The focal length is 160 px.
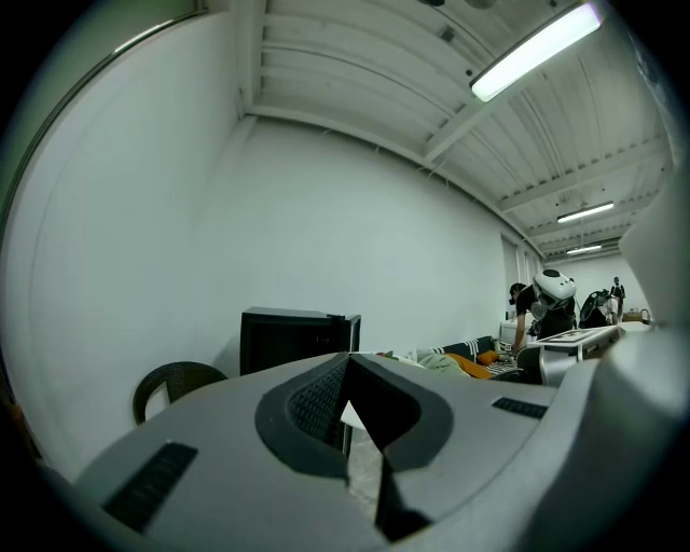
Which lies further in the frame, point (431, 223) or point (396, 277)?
point (431, 223)

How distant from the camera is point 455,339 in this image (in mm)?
1642

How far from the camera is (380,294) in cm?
133.5

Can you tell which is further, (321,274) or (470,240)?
(470,240)

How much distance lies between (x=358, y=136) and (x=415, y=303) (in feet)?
5.76

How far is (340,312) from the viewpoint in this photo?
120.0cm

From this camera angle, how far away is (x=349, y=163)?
139.0cm

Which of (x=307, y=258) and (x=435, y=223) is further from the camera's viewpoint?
(x=435, y=223)

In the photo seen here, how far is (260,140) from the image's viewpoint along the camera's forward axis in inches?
43.48

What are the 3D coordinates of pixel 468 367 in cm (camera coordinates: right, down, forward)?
(99.4, 76.9, 106.1)

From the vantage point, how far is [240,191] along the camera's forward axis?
3.358 ft

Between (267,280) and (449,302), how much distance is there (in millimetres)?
1802

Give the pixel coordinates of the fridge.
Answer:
[297, 340]

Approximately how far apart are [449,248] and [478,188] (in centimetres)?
132.6

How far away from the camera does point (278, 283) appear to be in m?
1.07

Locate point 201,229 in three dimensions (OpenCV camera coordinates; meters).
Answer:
(-1.034, -0.320, 0.895)

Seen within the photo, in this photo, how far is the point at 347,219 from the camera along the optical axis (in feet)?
4.29

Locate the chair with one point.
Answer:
(174, 387)

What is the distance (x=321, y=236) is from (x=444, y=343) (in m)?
1.68
